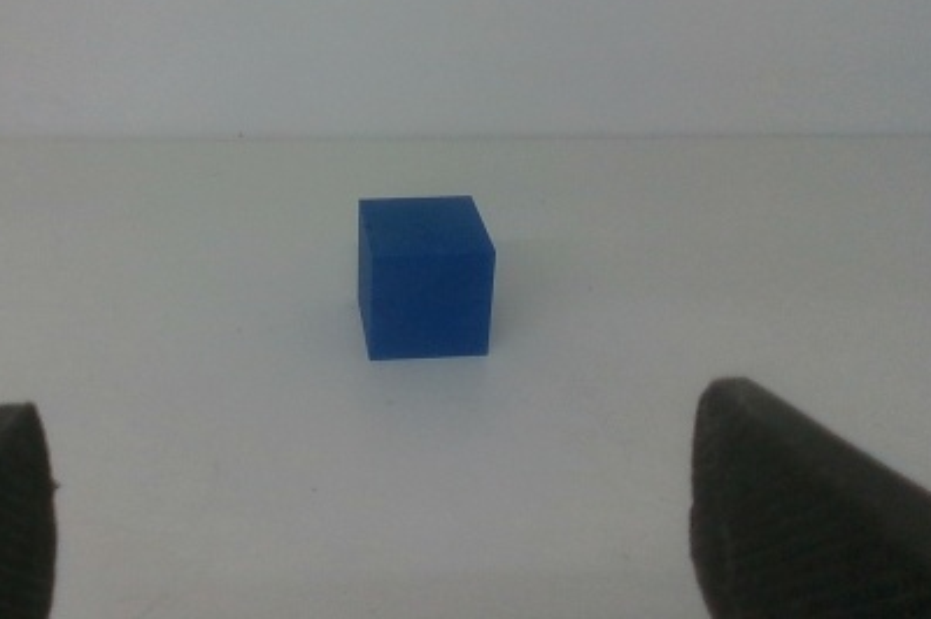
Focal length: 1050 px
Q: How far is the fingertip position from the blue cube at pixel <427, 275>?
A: About 11.7 in.
